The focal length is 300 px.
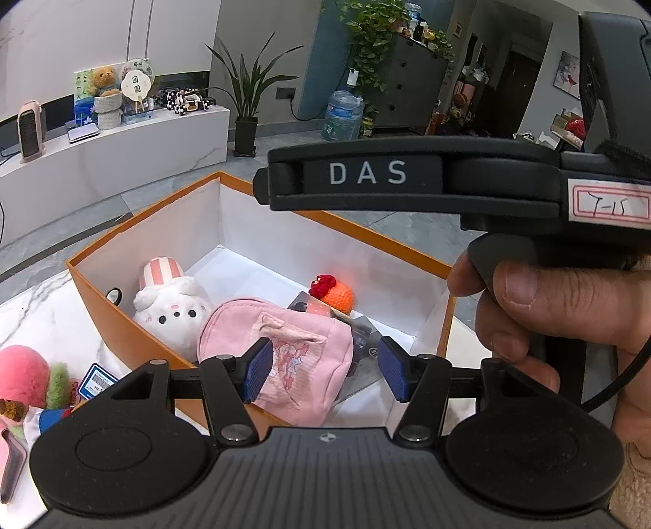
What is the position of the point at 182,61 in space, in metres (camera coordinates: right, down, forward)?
(-0.756, -1.098, 1.168)

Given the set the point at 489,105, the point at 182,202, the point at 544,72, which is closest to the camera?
the point at 182,202

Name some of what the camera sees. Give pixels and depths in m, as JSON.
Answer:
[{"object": "pink pouch", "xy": [293, 358], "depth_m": 0.222}, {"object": "box", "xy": [122, 330], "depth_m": 0.180}]

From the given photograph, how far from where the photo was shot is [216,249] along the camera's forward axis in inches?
15.70

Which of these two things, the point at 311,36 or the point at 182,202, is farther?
the point at 311,36

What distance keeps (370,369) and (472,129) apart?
5.383 metres

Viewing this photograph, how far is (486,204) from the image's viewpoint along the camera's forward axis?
0.213ft

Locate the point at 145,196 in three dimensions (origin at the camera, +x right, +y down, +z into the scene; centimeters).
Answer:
(-81.6, -34.0, 116.7)

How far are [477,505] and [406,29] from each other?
291.0 centimetres

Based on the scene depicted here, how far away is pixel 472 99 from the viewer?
3.854 metres

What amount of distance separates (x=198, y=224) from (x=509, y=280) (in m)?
0.343

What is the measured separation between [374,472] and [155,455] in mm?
45

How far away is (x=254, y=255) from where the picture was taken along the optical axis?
1.288 feet

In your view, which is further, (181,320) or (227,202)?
(227,202)

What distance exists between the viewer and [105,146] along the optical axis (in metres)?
0.958

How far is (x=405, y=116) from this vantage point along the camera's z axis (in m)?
2.562

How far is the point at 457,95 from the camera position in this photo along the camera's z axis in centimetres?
379.7

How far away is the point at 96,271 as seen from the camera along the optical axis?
215 mm
